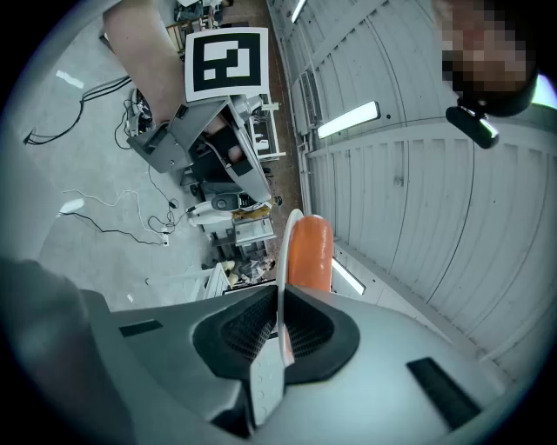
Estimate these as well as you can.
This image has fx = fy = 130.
**What distance is the spot at pixel (180, 209) from the camera at (m)?**
1.85

**How far does the camera sit from the spot at pixel (365, 226) (m)?**
2.01

**How far off is the spot at pixel (340, 127) from the spot at pixel (183, 265) (m)?**
2.94

**The spot at pixel (276, 253) is how far from the camera (m)?**
3.85

**Quick one: depth of the spot at pixel (183, 265) (m)?**
1.59

